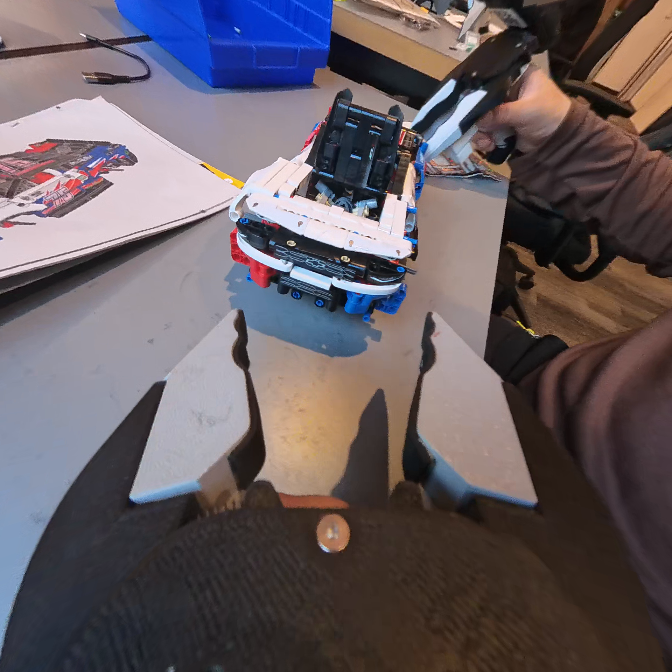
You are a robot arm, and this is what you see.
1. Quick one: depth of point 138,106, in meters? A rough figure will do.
Maybe 0.32 meters.
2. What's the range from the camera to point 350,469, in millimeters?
Looks like 161 millimeters.
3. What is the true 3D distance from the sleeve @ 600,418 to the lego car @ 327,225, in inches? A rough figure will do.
Best guess: 10 inches.
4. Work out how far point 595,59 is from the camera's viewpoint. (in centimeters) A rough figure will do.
About 204 centimeters.
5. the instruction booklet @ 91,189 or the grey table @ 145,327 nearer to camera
The grey table.
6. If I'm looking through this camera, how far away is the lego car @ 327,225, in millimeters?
Depth: 164 millimeters.
